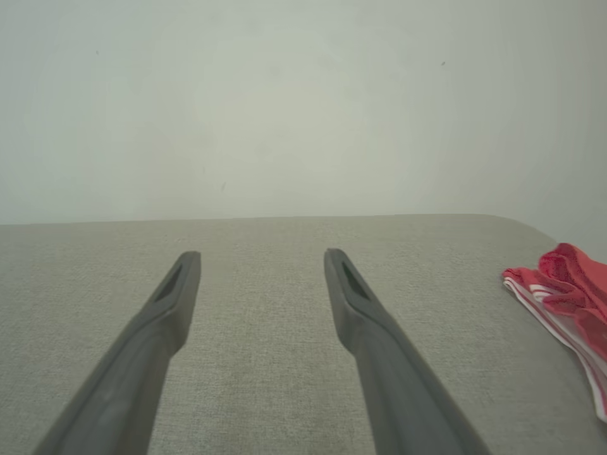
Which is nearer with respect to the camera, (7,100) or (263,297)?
(263,297)

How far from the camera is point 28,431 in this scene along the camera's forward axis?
6.45 inches

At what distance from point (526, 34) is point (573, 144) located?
8.67 inches

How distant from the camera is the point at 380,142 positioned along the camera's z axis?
0.591 meters

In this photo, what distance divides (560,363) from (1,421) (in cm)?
38.8

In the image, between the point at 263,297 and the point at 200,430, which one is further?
the point at 263,297

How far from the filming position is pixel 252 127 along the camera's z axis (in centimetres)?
57.2

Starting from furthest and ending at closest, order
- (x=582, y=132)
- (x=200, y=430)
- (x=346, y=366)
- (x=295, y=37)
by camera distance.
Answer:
(x=582, y=132), (x=295, y=37), (x=346, y=366), (x=200, y=430)

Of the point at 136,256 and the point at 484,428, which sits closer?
the point at 484,428

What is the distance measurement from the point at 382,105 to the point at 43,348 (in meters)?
0.574

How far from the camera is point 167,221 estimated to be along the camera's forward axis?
0.442 meters

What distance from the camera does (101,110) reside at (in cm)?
54.4

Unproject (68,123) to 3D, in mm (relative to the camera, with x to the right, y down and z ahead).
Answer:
(-438, -197, 548)

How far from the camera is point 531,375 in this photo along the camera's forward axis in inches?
8.73

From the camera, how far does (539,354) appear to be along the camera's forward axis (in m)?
0.239

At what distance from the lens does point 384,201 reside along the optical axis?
63.9 cm

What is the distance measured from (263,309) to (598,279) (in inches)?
10.45

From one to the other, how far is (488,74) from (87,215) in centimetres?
79.6

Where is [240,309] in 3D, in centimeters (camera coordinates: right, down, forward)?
(-5.6, 7.1, 26.6)

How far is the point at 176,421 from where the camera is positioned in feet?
0.582

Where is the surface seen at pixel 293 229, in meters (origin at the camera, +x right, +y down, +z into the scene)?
(-0.014, 0.002, 0.422)

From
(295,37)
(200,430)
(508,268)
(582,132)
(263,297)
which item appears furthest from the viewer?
(582,132)

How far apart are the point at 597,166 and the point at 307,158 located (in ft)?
1.774
